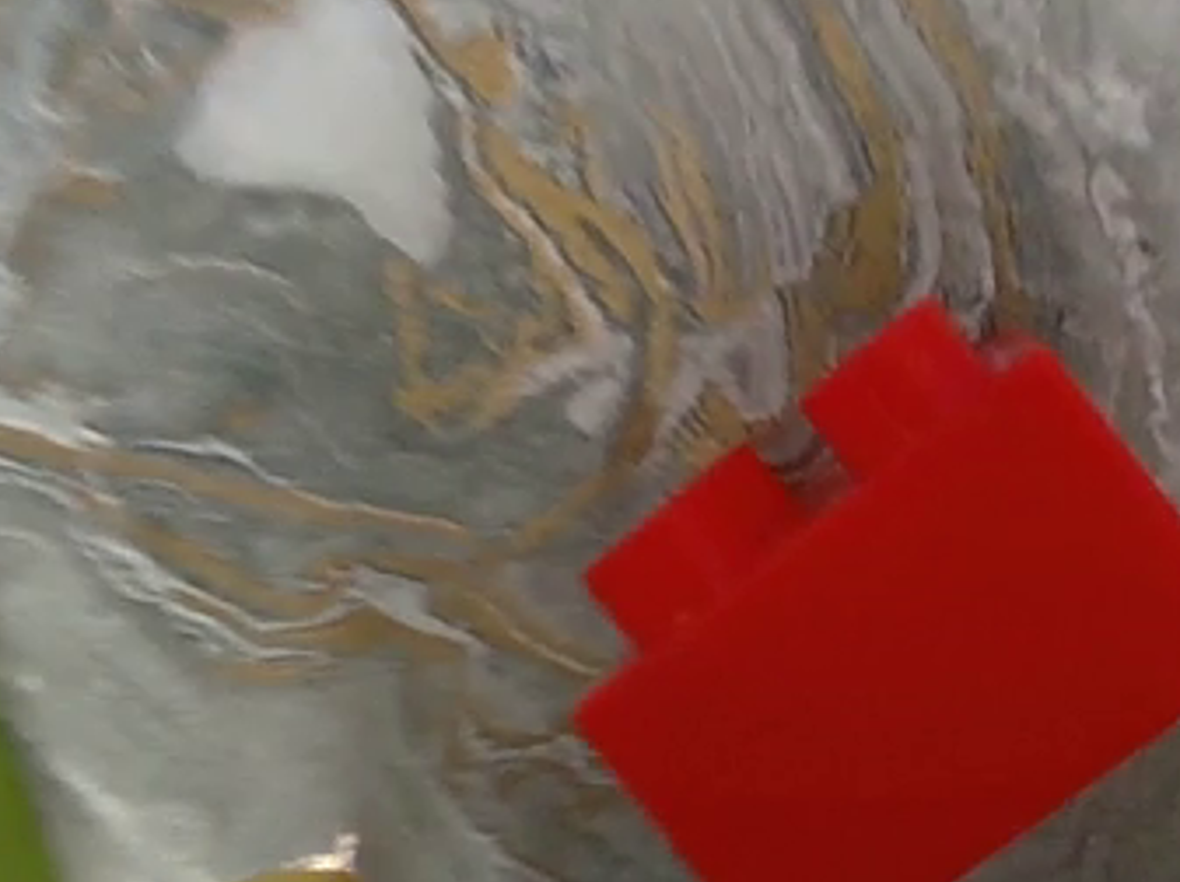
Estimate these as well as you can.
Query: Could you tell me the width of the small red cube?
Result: around 0.031 metres
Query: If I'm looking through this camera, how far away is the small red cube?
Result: around 0.070 metres
